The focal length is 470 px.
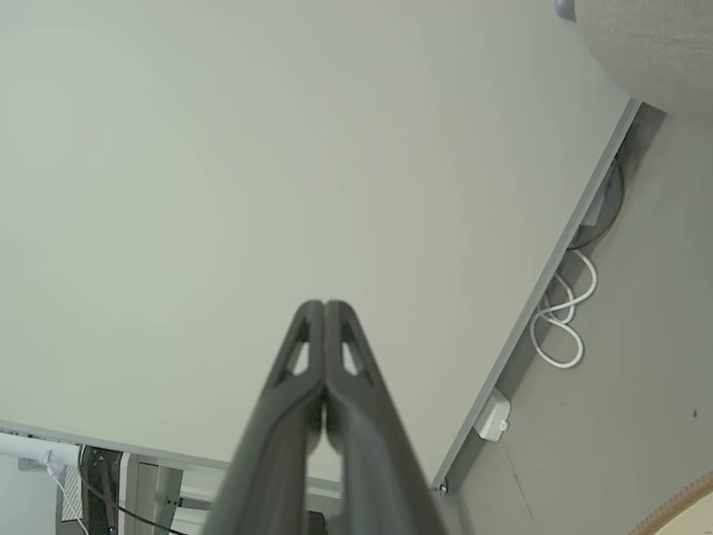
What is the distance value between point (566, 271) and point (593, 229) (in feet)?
0.296

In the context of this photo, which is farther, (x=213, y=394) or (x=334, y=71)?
(x=213, y=394)

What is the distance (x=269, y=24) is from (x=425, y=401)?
702 mm

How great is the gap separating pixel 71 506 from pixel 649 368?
1.278 m

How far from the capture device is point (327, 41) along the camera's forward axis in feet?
2.062

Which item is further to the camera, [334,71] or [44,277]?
[44,277]

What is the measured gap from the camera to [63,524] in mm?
1095

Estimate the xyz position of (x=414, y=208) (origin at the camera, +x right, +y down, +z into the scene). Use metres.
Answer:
(0.089, -0.091, 0.740)

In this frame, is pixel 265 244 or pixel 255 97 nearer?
pixel 255 97

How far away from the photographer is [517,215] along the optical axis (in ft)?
2.487

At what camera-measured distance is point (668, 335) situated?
2.063 feet

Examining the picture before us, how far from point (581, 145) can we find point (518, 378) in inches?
18.32

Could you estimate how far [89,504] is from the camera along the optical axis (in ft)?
3.610

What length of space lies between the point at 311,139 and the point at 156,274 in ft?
1.107

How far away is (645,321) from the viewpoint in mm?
670

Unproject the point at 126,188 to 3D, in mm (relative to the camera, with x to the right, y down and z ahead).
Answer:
(-348, -119, 687)

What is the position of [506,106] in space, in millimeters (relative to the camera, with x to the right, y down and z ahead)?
(212, -228, 685)

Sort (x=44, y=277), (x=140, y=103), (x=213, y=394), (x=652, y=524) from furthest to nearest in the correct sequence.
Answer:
(x=213, y=394)
(x=44, y=277)
(x=140, y=103)
(x=652, y=524)

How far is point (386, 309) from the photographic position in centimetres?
81.6

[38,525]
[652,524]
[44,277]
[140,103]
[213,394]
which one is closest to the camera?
[652,524]

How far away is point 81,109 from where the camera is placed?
63.5cm

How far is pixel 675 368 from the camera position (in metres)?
0.605

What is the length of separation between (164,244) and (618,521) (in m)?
0.775
